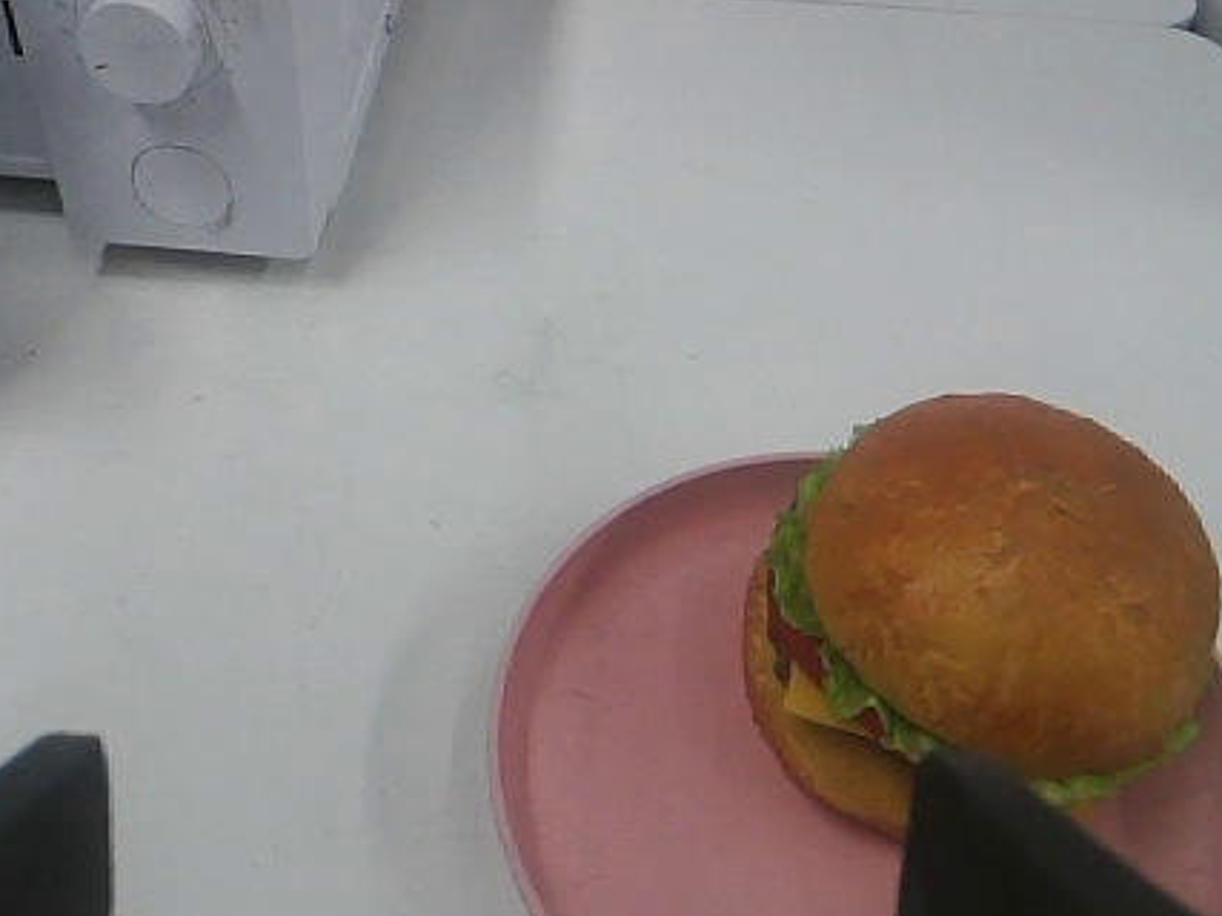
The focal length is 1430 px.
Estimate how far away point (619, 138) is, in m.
0.612
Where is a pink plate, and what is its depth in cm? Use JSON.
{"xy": [714, 908], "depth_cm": 36.9}
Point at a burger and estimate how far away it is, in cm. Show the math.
Position in the image: (988, 579)
Edge pixels: (742, 644), (1217, 568)
Apparent span = sqrt((1217 - 742)**2 + (644 - 568)**2) = 481 px
Actual span ~ 12.1 cm
Distance = focal length * actual span / apparent span = 1430 * 12.1 / 481 = 36.0 cm
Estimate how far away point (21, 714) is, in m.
0.411
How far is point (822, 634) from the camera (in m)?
0.361
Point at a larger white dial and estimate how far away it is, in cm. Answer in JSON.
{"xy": [141, 35], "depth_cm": 45.1}
